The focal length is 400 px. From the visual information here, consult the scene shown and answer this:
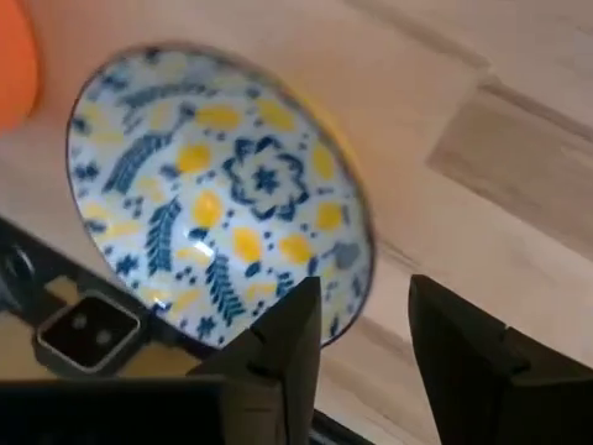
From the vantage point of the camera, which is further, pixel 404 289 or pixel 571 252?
pixel 404 289

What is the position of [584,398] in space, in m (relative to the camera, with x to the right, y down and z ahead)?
(0.031, 0.019, 0.040)

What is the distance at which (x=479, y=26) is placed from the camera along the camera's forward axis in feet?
0.424

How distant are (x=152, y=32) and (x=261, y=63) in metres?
0.052

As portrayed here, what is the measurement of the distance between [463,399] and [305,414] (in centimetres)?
3.1

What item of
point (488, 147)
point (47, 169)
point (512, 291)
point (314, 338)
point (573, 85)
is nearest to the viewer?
point (314, 338)

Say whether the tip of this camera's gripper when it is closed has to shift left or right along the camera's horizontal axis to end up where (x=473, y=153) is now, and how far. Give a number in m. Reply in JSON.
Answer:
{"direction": "right", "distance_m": 0.050}

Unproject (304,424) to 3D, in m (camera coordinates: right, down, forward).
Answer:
(0.002, 0.040, 0.078)

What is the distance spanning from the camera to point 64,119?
0.729ft

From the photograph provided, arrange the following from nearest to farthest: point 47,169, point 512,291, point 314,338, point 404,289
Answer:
point 314,338 < point 512,291 < point 404,289 < point 47,169

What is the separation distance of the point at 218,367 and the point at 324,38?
131 mm

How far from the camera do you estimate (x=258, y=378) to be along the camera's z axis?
0.185 feet

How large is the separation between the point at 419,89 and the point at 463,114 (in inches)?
0.75

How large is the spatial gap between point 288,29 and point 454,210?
99 mm

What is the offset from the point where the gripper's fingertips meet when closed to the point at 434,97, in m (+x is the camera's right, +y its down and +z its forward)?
(0.033, -0.066, 0.038)

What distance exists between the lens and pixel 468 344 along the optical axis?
0.216 ft

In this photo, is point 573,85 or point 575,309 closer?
point 573,85

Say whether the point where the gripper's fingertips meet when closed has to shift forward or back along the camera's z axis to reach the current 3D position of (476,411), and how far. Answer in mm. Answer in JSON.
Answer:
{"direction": "back", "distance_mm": 43}

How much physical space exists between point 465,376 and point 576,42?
0.116 m

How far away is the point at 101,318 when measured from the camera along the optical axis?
0.264 m

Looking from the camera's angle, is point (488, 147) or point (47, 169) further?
point (47, 169)

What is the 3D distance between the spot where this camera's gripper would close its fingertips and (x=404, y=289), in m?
0.092

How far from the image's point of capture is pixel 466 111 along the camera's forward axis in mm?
144

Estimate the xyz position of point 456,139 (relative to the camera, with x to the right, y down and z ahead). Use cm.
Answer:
(6.2, -3.2, 15.0)

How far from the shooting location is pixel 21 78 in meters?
0.206

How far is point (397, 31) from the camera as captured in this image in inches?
5.53

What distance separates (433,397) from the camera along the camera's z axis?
84 mm
